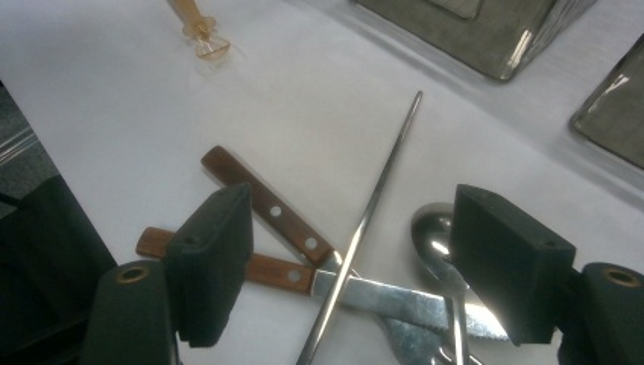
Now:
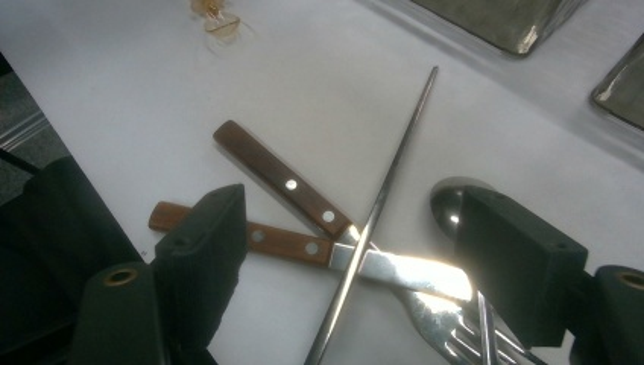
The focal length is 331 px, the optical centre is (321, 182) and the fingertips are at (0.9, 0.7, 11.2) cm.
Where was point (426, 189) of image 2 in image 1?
[407, 215]
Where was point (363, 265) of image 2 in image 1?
[345, 291]
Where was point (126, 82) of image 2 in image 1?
[117, 106]
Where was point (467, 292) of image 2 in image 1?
[445, 319]
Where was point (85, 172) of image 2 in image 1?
[75, 195]
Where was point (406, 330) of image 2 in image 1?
[385, 358]
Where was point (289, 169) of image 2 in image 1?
[274, 195]
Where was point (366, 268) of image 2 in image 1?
[348, 295]
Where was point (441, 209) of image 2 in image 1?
[422, 235]
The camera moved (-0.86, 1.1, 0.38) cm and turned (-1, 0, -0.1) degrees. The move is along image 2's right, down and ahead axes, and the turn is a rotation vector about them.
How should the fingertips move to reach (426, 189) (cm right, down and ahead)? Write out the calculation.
Same point in image 1: (407, 215)
Lens distortion: small
Without the rotation = (407, 215) rotated by (1, 0, 0.1) degrees = (407, 209)
Shift in y = 209 - 189 = 20 px
Pixels from centre = 209 - 182 = 27 px
Depth = (focal length · move down - pixels from centre · move ahead) / shift = (331 · 1.1 - 27 · 0.38) / 20 = (364.1 - 10.26) / 20 = 353.84 / 20 = 17.7 cm
Right of the camera = (x - centre x) · depth / focal length = (426 - 321) · 17.7 / 331 = 5.6 cm
Down from the camera = (y - centre y) · depth / focal length = (189 - 182) · 17.7 / 331 = 0.4 cm
From the fingertips = (right, down, depth) - fingertips = (5.6, 0.4, 17.7) - (0.9, 0.7, 11.2) = (4.7, -0.3, 6.5) cm
Between the fingers? no
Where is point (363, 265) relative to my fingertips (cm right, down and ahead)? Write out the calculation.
Same point in image 1: (345, 291)
Lens distortion: small
Without the rotation = (345, 291) rotated by (1, 0, 0.1) degrees = (345, 285)
Shift in y = 285 - 265 = 20 px
Pixels from centre = 285 - 182 = 103 px
Depth = (focal length · move down - pixels from centre · move ahead) / shift = (331 · 1.1 - 103 · 0.38) / 20 = (364.1 - 39.14) / 20 = 324.96 / 20 = 16.2 cm
Right of the camera = (x - centre x) · depth / focal length = (363 - 321) · 16.2 / 331 = 2.1 cm
Down from the camera = (y - centre y) · depth / focal length = (265 - 182) · 16.2 / 331 = 4.1 cm
From the fingertips = (right, down, depth) - fingertips = (2.1, 4.1, 16.2) - (0.9, 0.7, 11.2) = (1.2, 3.4, 5.0) cm
Between the fingers? no
